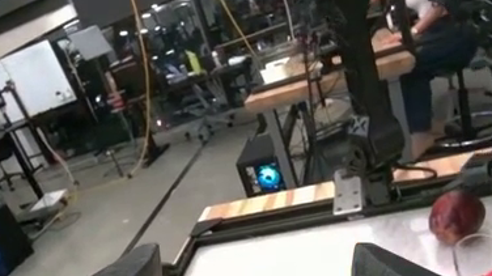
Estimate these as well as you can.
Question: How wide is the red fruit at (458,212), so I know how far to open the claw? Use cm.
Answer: approx. 7.7 cm

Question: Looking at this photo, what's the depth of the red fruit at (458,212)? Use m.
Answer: approx. 0.587 m

